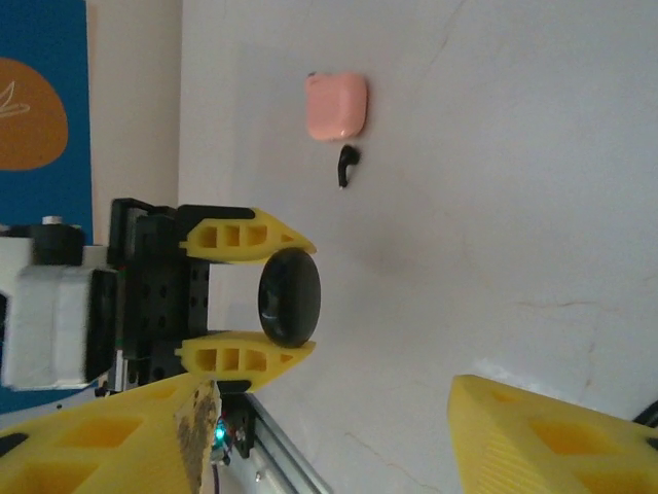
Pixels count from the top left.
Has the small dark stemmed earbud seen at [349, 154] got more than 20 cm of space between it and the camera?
yes
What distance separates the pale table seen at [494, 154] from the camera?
20.6 cm
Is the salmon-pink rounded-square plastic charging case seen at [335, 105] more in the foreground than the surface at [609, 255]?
no
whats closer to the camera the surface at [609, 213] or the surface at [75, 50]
the surface at [609, 213]
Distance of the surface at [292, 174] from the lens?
37.3 cm
